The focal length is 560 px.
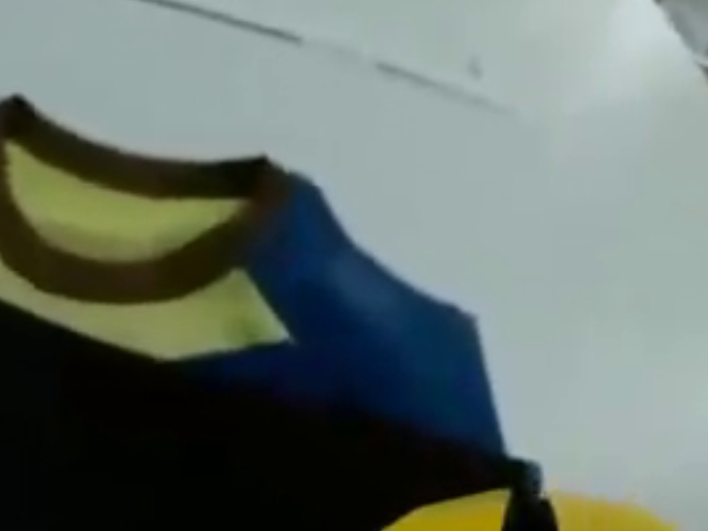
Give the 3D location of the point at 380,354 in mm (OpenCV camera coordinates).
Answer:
(10, 34, 218)

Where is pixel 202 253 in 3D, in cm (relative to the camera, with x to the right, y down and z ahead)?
(-5.9, -0.4, 21.2)

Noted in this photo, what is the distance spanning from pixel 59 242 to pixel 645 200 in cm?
38.9

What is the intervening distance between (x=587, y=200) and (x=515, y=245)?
93 millimetres

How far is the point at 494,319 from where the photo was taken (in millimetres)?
260

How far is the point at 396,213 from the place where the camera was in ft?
0.905

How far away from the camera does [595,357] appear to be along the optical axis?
0.889 feet

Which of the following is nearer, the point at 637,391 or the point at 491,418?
the point at 491,418

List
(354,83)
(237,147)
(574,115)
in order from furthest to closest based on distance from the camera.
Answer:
(574,115), (354,83), (237,147)

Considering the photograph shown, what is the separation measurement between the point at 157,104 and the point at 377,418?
6.90 inches

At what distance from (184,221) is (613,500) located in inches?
8.72

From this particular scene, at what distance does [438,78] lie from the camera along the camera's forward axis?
361mm

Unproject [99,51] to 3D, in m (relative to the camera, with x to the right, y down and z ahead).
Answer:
(-0.139, -0.104, 0.256)

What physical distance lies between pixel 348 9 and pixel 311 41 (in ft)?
0.193

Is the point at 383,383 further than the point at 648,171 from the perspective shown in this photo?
No

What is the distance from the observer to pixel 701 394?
287 mm

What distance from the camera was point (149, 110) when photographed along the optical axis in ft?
0.817

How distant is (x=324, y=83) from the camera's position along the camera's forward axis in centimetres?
31.1

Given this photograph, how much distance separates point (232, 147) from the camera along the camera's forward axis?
0.258 m

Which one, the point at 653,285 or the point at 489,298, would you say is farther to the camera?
the point at 653,285

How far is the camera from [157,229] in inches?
8.39

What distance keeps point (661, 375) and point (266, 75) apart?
0.916 ft

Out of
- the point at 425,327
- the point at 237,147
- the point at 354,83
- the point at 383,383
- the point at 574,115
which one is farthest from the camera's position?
the point at 574,115
